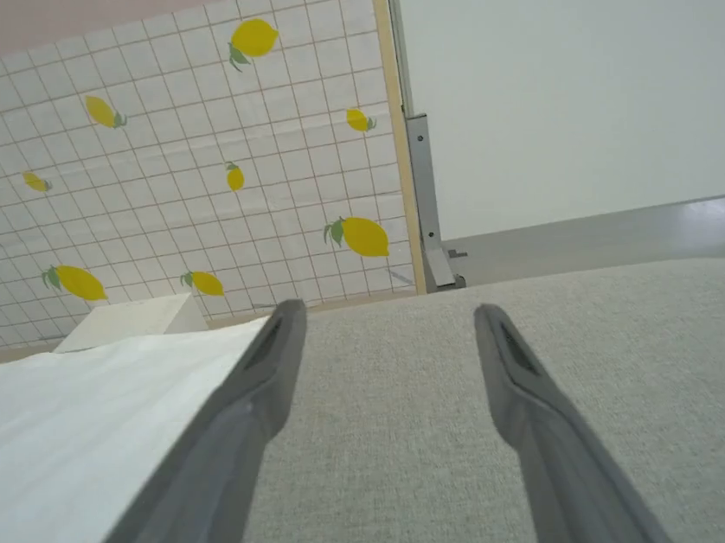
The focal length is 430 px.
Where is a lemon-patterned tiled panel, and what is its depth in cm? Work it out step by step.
Position in the image: (124, 182)
Edges: (82, 37), (121, 300)
Apparent size = sqrt((121 - 82)**2 + (300 - 37)**2) = 266 px
Physical size ~ 48.0 cm
Depth = focal length * physical size / apparent size = 430 * 48.0 / 266 = 77.6 cm
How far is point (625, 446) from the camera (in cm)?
19.2
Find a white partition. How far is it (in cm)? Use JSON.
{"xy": [643, 78], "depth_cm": 83.3}
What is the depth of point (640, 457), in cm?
18.7
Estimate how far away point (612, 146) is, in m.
0.90
